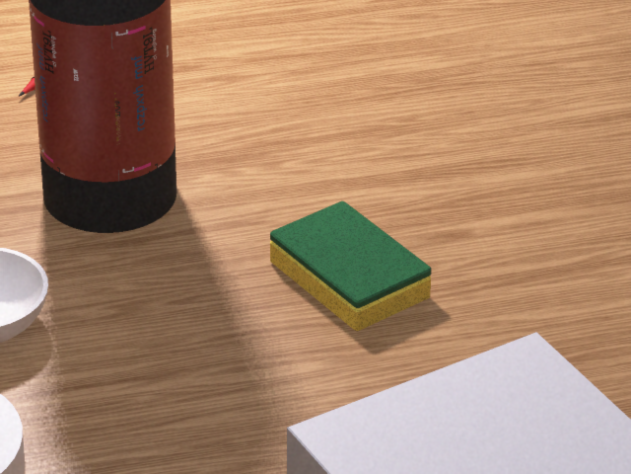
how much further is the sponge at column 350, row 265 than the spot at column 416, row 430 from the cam 0.20 m
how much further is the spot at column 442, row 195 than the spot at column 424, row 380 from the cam 0.27 m
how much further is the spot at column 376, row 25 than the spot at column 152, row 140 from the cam 0.24 m
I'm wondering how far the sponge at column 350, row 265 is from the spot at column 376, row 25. 0.33 m
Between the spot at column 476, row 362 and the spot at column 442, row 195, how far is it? 0.27 m
